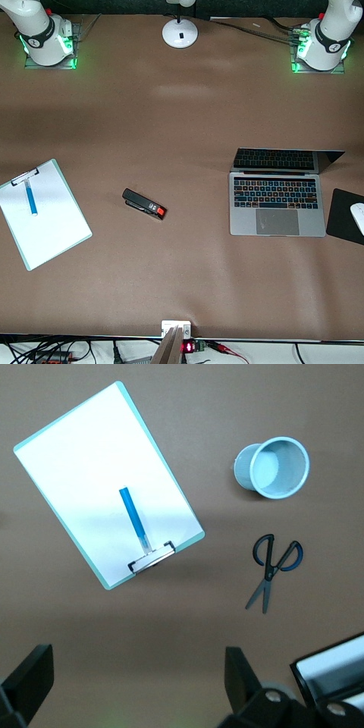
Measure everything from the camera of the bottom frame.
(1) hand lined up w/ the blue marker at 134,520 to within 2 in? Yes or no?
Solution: no
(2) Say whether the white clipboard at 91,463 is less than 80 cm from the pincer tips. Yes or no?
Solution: yes
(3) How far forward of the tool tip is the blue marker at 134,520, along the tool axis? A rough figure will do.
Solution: 38 cm
